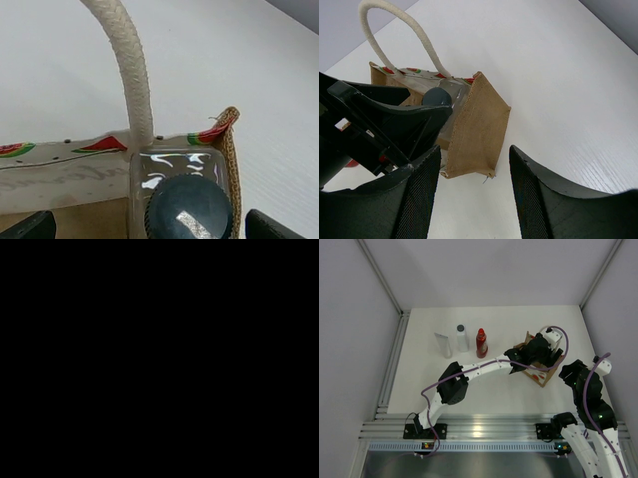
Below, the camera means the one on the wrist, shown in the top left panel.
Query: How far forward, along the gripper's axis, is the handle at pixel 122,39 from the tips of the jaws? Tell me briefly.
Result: The approach depth from the fingertips to the handle at pixel 122,39 is about 33 millimetres.
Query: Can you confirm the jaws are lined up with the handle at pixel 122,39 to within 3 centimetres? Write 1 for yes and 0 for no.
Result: 0
